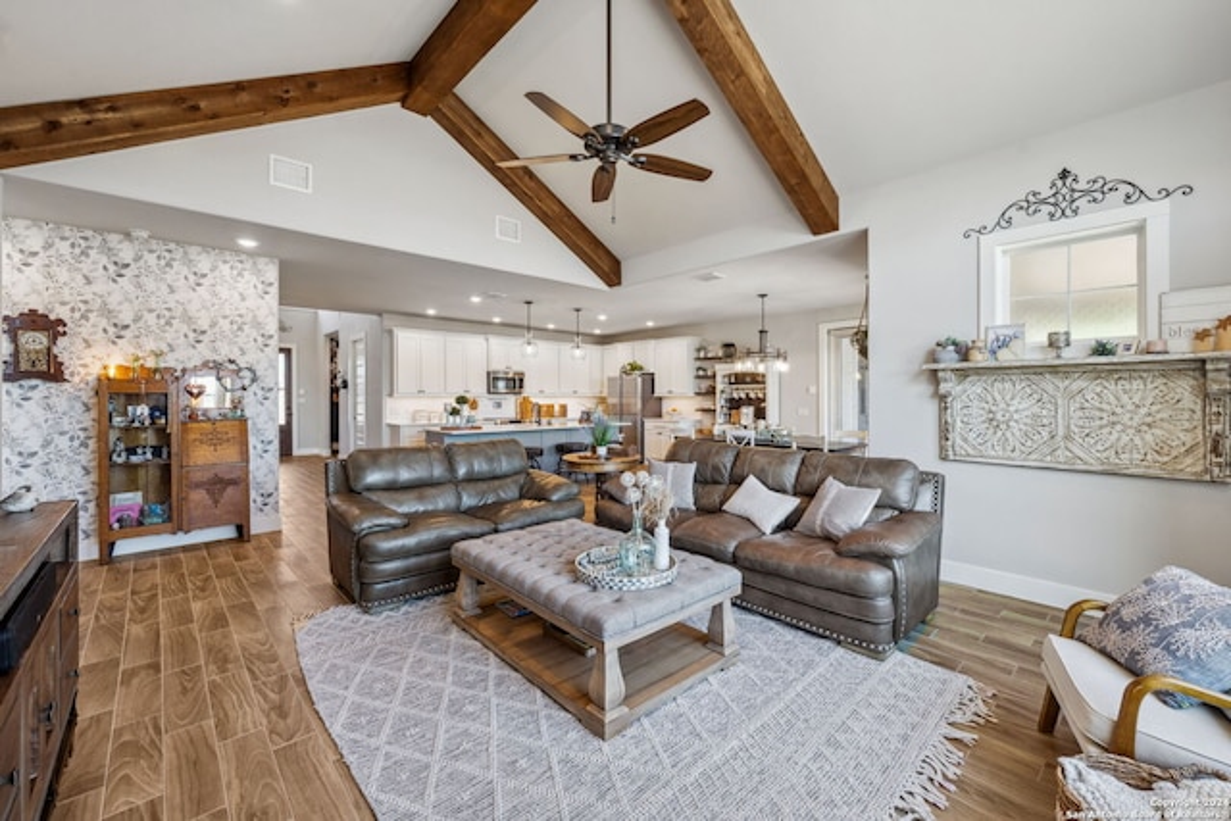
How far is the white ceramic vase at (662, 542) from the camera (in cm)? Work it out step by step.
Endpoints: (662, 519), (662, 571)
True size ≈ 25.2 cm
Size in the image = 571 - 519 = 52 px
Focal length ≈ 540 px
Depth = focal length × true size / size in the image = 540 × 25.2 / 52 = 261.7 cm
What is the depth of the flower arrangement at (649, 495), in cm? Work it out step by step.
Endpoints: (646, 471), (646, 527)
True size ≈ 28.2 cm
Size in the image = 527 - 471 = 56 px
Depth = focal length × true size / size in the image = 540 × 28.2 / 56 = 271.9 cm
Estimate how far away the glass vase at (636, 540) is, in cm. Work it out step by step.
Endpoints: (635, 507), (635, 576)
True size ≈ 33.8 cm
Size in the image = 576 - 507 = 69 px
Depth = focal length × true size / size in the image = 540 × 33.8 / 69 = 264.5 cm
